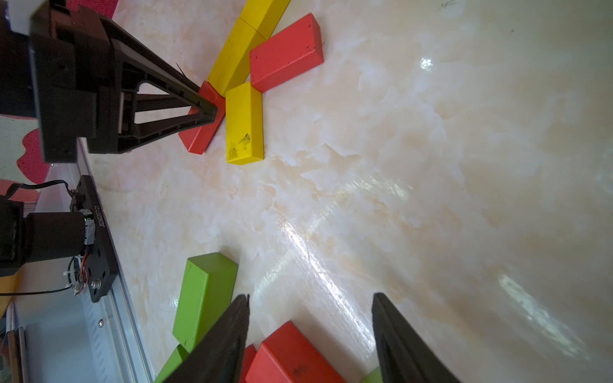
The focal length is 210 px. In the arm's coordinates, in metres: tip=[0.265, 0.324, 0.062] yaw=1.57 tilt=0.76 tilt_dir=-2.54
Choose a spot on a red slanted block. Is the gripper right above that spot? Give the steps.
Red slanted block: pixel (196, 137)
Where the gripper would land: (346, 278)
Gap right in the picture ≈ -0.143 m
Gap up in the picture ≈ 0.108 m
Picture right, in the arm's axes = (cos(yaw), sin(yaw)) = (cos(1.57), sin(1.57)) = (0.001, 1.000)
Picture up, in the arm's axes = (-sin(yaw), cos(yaw)) = (-1.000, 0.001)
Move = gap right · picture right + gap up · picture up = -0.143 · (0.001, 1.000) + 0.108 · (-1.000, 0.001) = (-0.108, -0.143) m
Target = tip + move = (0.265, 0.324) + (-0.108, -0.143) = (0.157, 0.181) m
Distance to move = √((-0.108)² + (-0.143)²) = 0.179 m
Lined up (within 0.02 m)? 0.179 ≥ 0.02, so no
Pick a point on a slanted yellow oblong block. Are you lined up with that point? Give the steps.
Slanted yellow oblong block: pixel (262, 12)
Where the gripper would land: (346, 278)
Gap right in the picture ≈ -0.062 m
Gap up in the picture ≈ 0.195 m
Picture right, in the arm's axes = (cos(yaw), sin(yaw)) = (cos(1.57), sin(1.57)) = (0.001, 1.000)
Picture up, in the arm's axes = (-sin(yaw), cos(yaw)) = (-1.000, 0.001)
Move = gap right · picture right + gap up · picture up = -0.062 · (0.001, 1.000) + 0.195 · (-1.000, 0.001) = (-0.195, -0.062) m
Target = tip + move = (0.265, 0.324) + (-0.195, -0.062) = (0.070, 0.262) m
Distance to move = √((-0.195)² + (-0.062)²) = 0.205 m
Lined up (within 0.02 m)? 0.205 ≥ 0.02, so no
